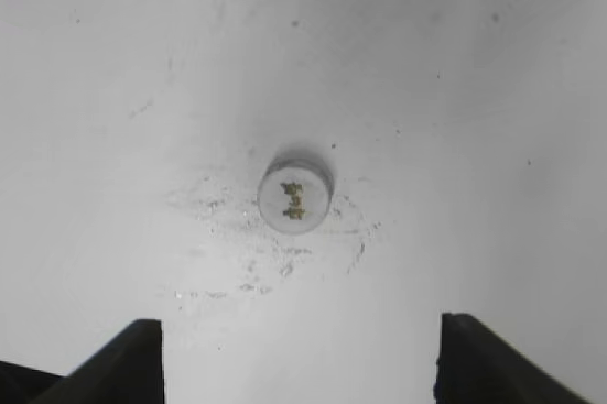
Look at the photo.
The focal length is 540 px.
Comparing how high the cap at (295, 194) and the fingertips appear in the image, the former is higher.
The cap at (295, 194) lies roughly 3.8 inches from the fingertips.
